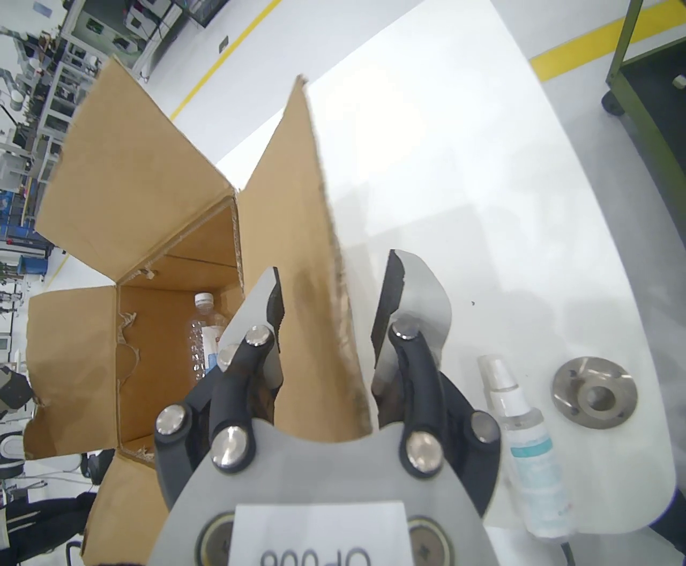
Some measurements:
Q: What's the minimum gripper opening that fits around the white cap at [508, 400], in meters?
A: 0.023 meters
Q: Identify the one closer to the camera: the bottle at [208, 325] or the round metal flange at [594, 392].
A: the round metal flange
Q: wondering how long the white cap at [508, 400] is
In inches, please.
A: 2.1 inches
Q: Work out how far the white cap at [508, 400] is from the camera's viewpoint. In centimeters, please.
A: 19.4 centimeters
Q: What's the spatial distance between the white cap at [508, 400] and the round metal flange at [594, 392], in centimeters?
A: 6.2 centimeters
